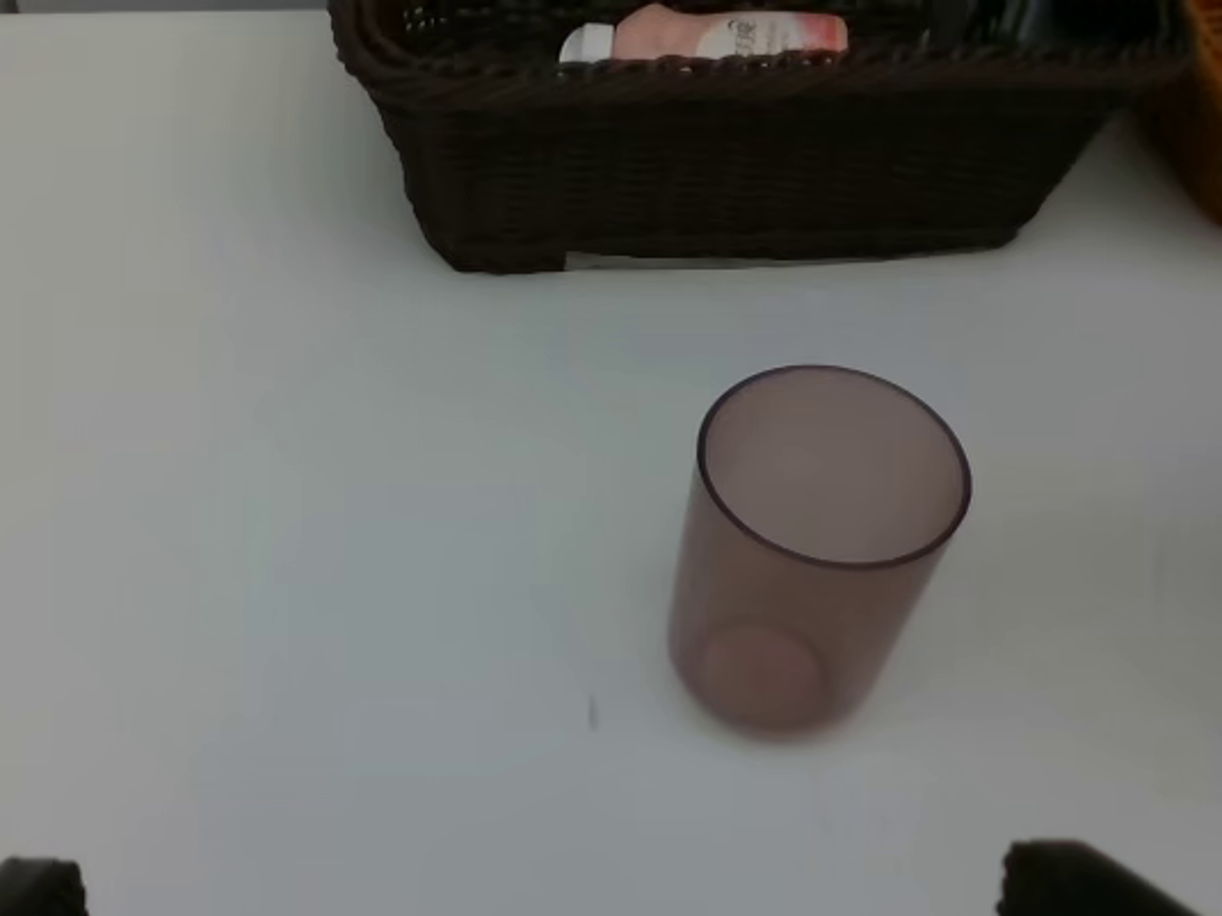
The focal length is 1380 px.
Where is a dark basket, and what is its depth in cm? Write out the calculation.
Location: (745, 172)
Edges: (389, 135), (1090, 135)
Apparent span = 1090 - 389 = 701 px
True span ≈ 24.7 cm
Depth = focal length * true span / apparent span = 1380 * 24.7 / 701 = 48.6 cm
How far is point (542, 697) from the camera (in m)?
0.42
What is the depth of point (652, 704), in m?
0.42
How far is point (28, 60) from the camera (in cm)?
59.8
